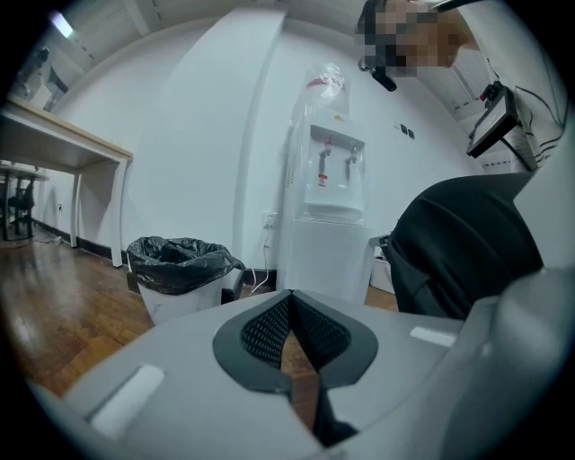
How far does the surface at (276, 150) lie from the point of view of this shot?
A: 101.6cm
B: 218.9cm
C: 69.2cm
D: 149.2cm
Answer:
C: 69.2cm
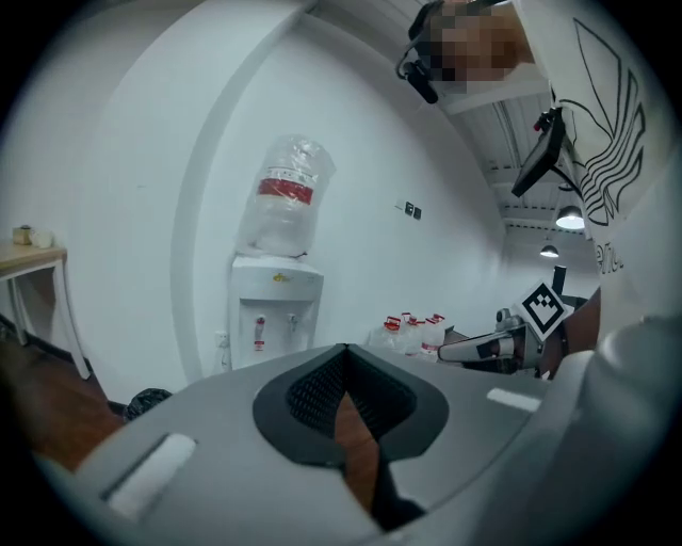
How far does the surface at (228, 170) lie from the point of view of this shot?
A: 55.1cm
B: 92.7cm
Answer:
A: 55.1cm
